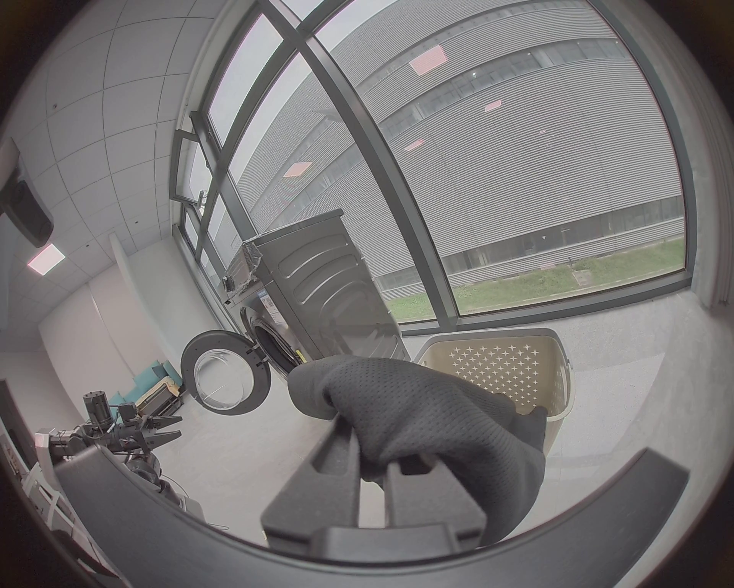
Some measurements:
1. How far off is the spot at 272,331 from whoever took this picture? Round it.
62 cm.
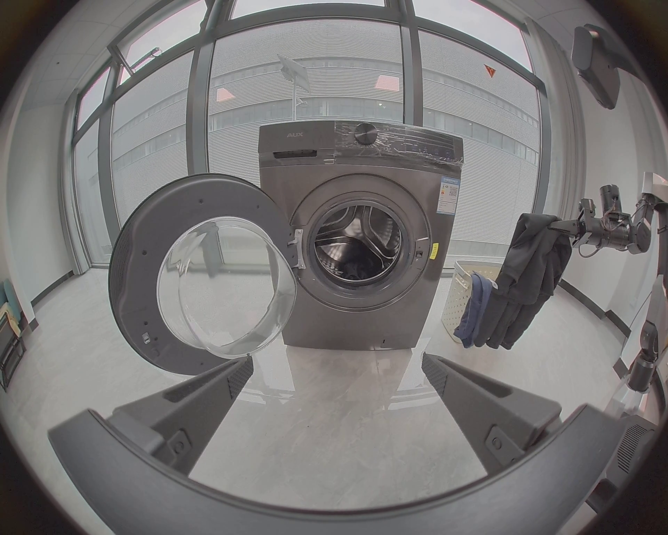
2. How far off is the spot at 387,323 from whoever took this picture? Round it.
66 cm.
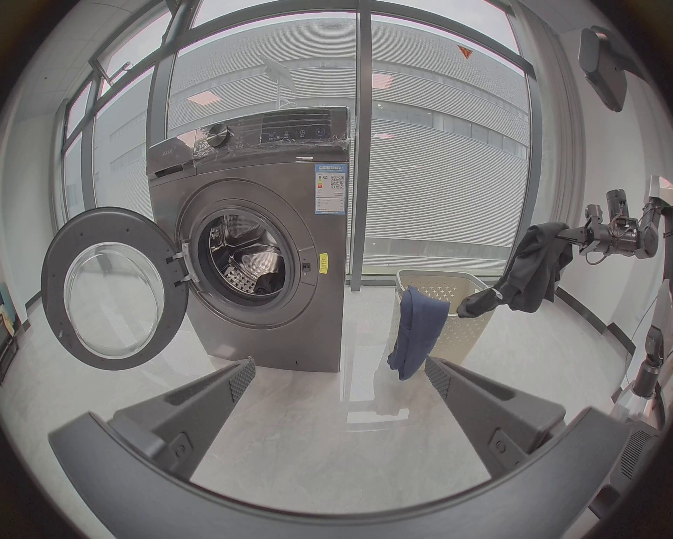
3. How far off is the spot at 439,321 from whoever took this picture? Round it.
47 cm.
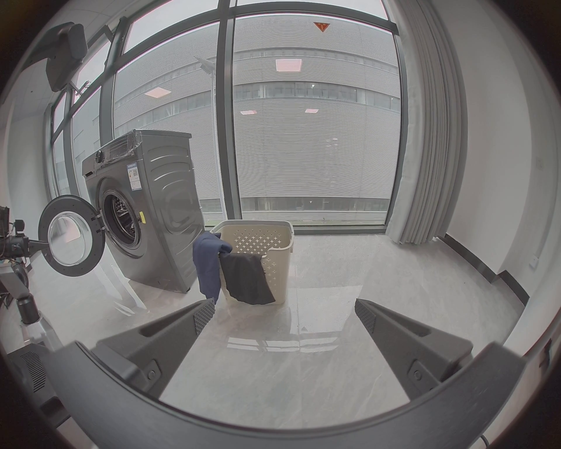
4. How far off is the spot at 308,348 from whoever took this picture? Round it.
49 cm.
